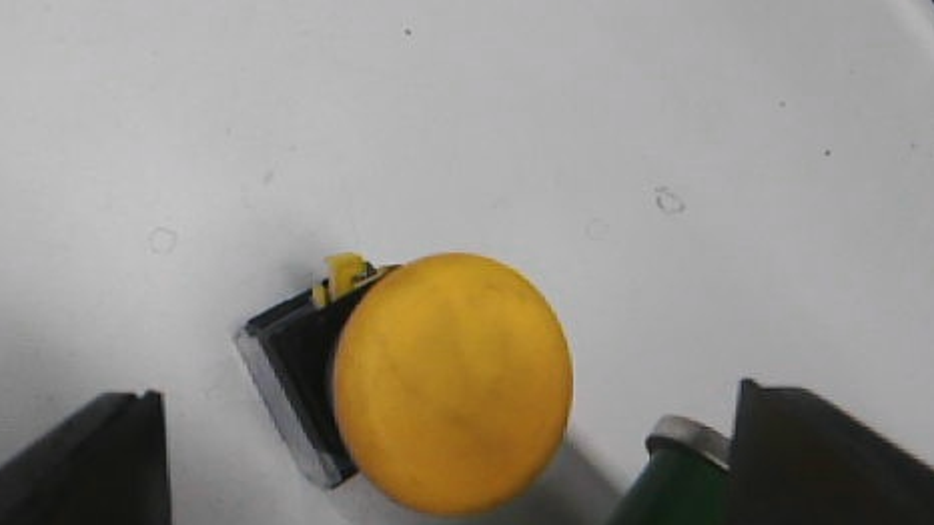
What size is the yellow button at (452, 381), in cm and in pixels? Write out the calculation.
Physical size ≈ 3.8 cm
Opposite edges: (452, 255), (452, 513)
Size in the image = 513 − 255 = 258 px
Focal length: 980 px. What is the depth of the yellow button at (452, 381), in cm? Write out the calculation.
Depth = focal length × physical size ÷ size in the image = 980 × 3.8 ÷ 258 = 14.4 cm
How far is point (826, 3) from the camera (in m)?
0.286
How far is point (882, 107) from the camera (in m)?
0.290
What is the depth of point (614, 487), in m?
0.239
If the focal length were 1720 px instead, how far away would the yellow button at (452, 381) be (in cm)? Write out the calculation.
Depth = focal length × physical size ÷ size in the image = 1720 × 3.8 ÷ 258 = 25.3 cm
